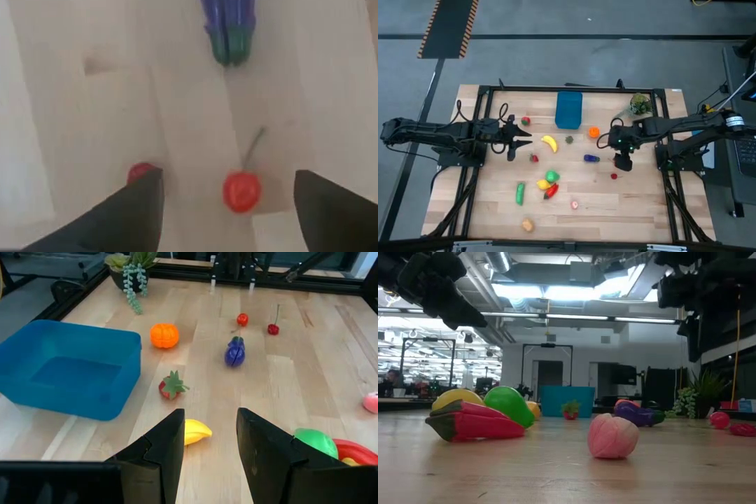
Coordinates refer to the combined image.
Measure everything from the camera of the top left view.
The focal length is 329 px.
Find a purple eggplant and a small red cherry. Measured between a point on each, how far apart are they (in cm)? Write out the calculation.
Purple eggplant: at (224, 2), depth ≈ 18.0 cm
Small red cherry: at (240, 192), depth ≈ 19.5 cm
Gap in the image plane ≈ 10.8 cm
Depth gap = 19.5 − 18.0 = 1.5 cm
Straight-line distance = √(gap in the image plane² + depth gap²) = √(10.8² + 1.5²) = 10.9 cm
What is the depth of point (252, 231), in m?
0.214
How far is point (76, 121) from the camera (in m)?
0.230
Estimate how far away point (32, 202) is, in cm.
24.0
